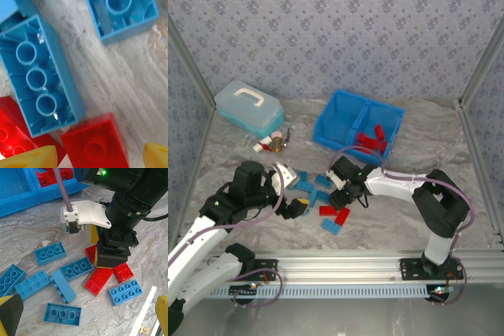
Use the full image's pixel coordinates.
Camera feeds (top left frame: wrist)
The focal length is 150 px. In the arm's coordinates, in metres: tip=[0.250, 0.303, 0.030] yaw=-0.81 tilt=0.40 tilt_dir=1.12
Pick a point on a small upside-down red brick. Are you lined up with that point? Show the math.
Small upside-down red brick: pixel (94, 148)
Where the gripper would land: (100, 151)
Error right in the image ≈ -0.003 m
Error up in the image ≈ 0.003 m
Image right, in the arm's axes = (cos(yaw), sin(yaw)) = (cos(-0.81), sin(-0.81)) = (0.689, -0.724)
Image up, in the arm's axes = (-sin(yaw), cos(yaw)) = (0.724, 0.689)
Move = error right × image right + error up × image up = -0.003 × (0.689, -0.724) + 0.003 × (0.724, 0.689) = (0.000, 0.004) m
Target = tip + move = (0.250, 0.303) + (0.000, 0.004) = (0.250, 0.307) m
Distance to move = √(0.000² + 0.004²) = 0.004 m
Lined up (within 0.02 m)? 0.004 < 0.02, so yes
